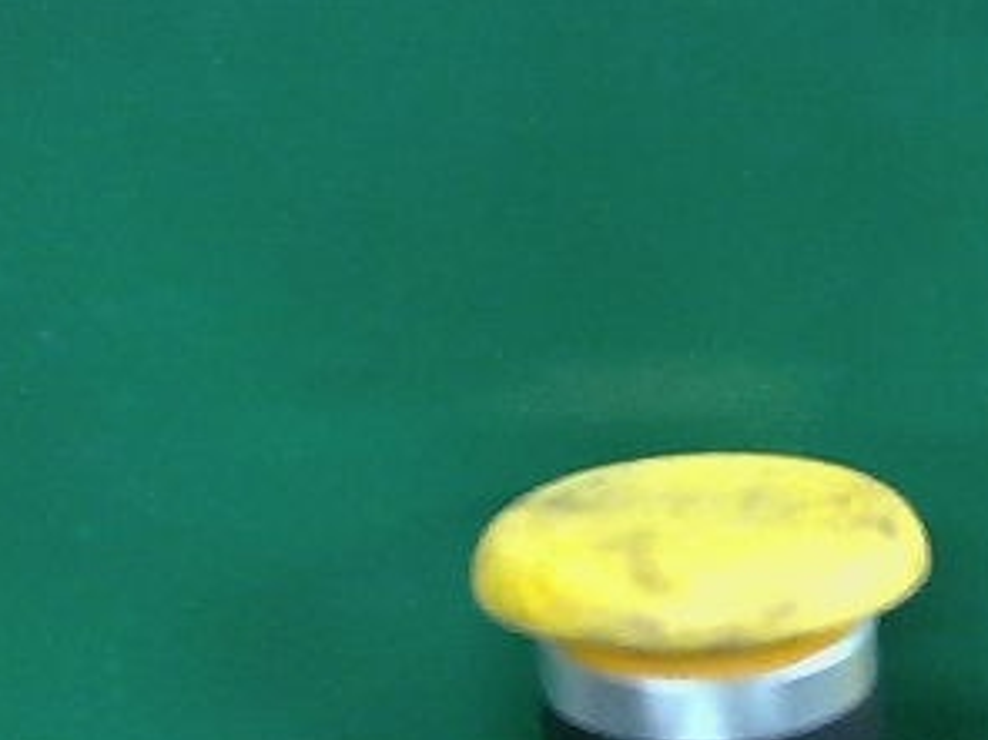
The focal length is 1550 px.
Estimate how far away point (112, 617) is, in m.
0.152
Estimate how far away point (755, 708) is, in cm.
13.4
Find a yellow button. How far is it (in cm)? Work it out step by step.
Location: (681, 557)
Edge pixels: (477, 560), (929, 560)
Apparent span = 929 - 477 = 452 px
Physical span ≈ 4.1 cm
Distance = focal length · physical span / apparent span = 1550 · 4.1 / 452 = 14.1 cm
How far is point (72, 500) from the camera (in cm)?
15.0
